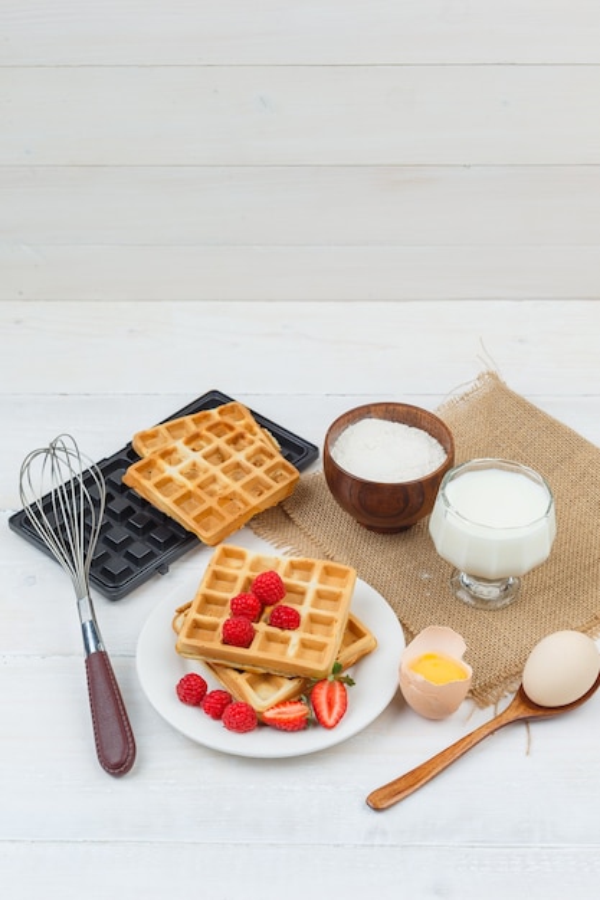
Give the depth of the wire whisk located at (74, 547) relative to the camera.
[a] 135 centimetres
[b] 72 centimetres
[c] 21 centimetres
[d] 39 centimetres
a
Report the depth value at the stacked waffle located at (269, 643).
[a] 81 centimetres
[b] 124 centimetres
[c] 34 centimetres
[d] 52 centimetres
b
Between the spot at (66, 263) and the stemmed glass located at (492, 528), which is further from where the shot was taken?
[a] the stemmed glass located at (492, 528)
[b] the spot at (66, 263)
b
